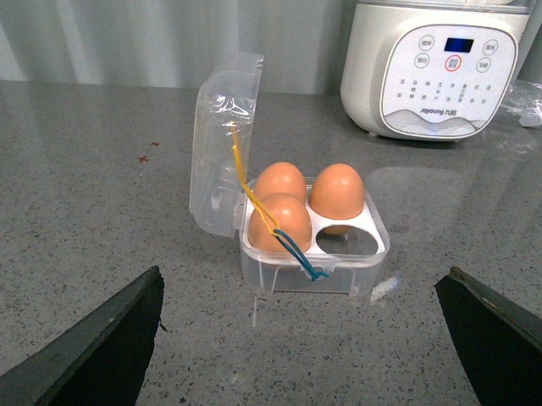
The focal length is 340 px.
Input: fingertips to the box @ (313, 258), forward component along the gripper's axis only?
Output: Depth-wise, along the approach, the box @ (313, 258) lies in front of the fingers by 8.8 centimetres.
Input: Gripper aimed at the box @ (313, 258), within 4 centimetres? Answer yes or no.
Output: No
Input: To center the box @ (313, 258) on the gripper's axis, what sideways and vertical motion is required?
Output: The in-plane displacement from the gripper axis to the box @ (313, 258) amounts to 1.8 centimetres to the right and 6.2 centimetres down.
